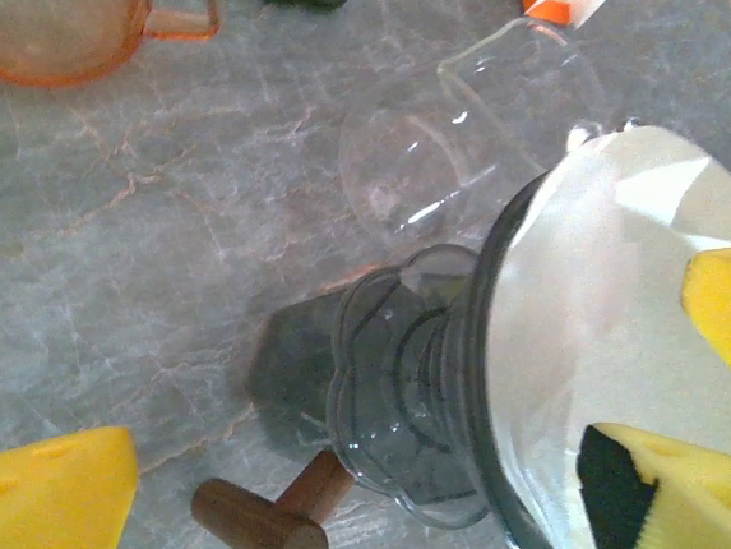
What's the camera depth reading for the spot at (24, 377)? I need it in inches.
about 7.8 inches
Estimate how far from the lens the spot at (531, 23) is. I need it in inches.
about 15.6 inches
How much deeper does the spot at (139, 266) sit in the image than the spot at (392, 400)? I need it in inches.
about 2.4 inches
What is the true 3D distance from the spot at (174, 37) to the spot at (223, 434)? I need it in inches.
about 7.7 inches
